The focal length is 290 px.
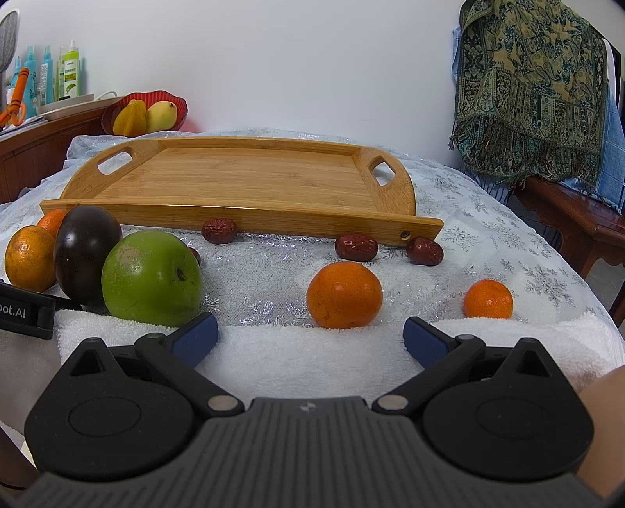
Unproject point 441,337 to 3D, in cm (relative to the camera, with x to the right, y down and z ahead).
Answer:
(4.8, 3.2, 9.6)

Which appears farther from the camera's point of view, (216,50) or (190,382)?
(216,50)

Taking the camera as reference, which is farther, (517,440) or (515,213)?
(515,213)

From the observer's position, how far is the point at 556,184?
57.3 centimetres

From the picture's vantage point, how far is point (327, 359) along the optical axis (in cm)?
13.1

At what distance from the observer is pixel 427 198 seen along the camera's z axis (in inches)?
13.66

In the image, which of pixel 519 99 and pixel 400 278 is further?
pixel 519 99

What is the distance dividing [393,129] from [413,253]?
0.63m

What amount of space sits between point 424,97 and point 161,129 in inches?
26.42

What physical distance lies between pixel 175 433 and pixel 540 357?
0.318 ft

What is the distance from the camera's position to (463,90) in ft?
2.02

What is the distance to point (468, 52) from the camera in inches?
22.06

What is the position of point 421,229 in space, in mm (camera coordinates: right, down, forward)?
(90, -16, 222)

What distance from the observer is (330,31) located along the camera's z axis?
59.4 centimetres

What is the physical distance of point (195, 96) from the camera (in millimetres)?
685

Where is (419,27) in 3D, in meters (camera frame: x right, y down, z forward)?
(0.293, -0.596, 0.569)

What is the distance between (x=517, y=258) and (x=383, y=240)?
164 millimetres

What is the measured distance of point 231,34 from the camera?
0.60 meters

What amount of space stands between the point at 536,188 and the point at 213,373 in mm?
738

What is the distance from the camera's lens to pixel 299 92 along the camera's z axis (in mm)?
685

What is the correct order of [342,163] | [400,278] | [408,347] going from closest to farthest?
[408,347]
[400,278]
[342,163]

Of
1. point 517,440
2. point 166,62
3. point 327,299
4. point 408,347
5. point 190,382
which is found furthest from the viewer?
point 166,62

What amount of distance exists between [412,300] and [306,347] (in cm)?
8.4
